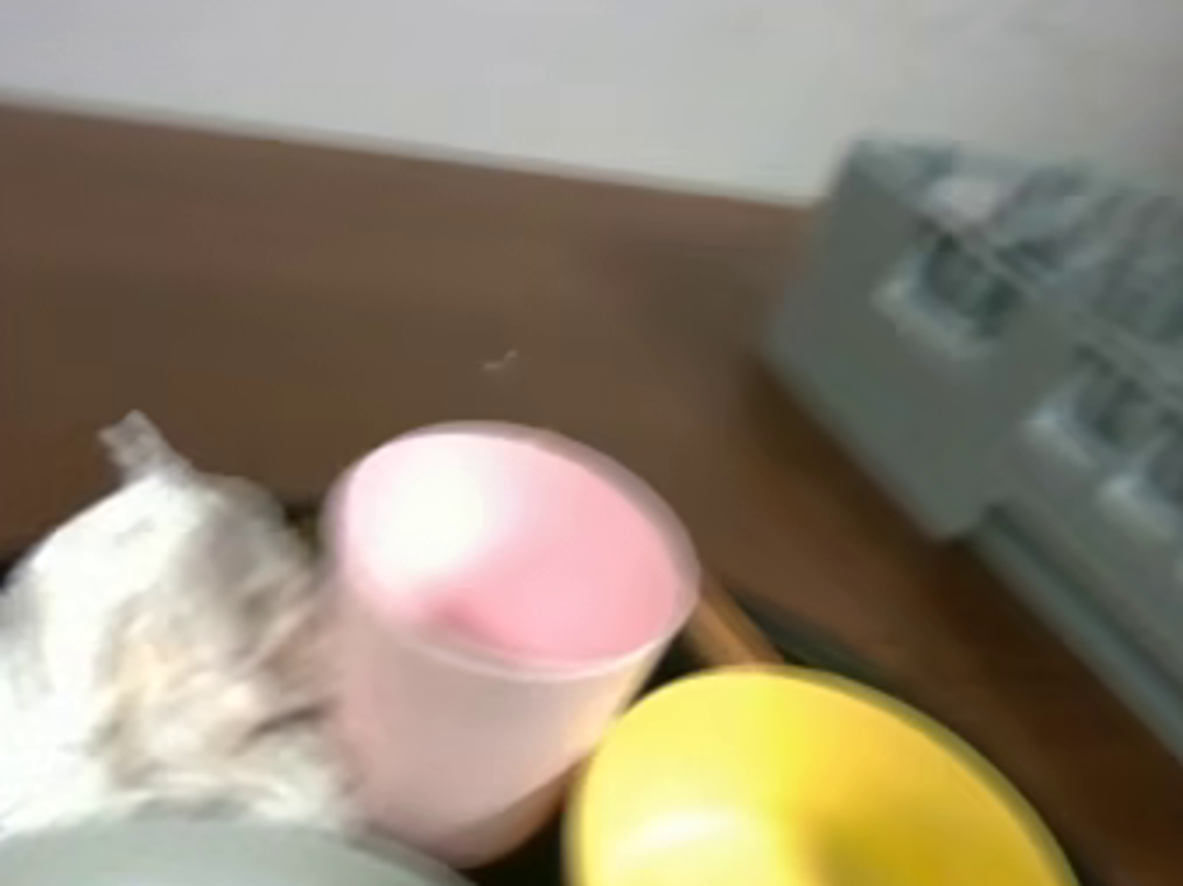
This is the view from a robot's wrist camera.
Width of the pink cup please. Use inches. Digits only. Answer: 2.8
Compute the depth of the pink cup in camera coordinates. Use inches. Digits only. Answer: 11.2
